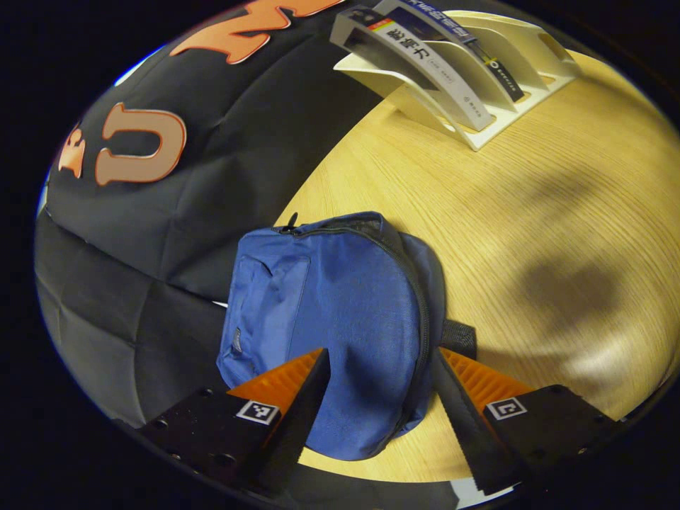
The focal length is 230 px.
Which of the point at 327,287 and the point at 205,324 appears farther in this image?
the point at 205,324

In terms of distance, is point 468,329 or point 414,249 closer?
point 468,329

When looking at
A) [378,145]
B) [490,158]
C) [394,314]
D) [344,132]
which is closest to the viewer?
[394,314]

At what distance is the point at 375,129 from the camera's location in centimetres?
46.1

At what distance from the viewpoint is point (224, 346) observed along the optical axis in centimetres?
38.2

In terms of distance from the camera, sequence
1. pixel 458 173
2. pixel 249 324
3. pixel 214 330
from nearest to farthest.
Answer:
pixel 458 173 < pixel 249 324 < pixel 214 330

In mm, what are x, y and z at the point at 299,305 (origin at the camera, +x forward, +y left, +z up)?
(243, 45, -63)

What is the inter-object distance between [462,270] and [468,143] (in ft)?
0.549

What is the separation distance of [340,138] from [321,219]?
13.43 inches

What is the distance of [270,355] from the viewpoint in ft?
0.800

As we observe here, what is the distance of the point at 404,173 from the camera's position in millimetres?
311

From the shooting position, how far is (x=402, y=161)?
0.327 metres

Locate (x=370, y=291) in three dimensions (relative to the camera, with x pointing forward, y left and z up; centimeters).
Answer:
(17.2, -2.3, -3.2)

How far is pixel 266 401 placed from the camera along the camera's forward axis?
78 millimetres

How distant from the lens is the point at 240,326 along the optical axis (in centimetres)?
34.4

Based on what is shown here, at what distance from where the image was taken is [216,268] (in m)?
0.788

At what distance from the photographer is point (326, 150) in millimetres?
632

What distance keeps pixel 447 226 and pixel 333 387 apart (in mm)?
206

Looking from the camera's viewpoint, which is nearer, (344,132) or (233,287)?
(233,287)

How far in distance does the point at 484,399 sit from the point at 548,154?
0.810 feet

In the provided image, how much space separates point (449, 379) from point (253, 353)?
0.896ft

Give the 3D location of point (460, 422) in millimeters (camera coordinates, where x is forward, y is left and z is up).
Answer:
(64, -50, -87)

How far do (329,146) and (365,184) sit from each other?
337mm
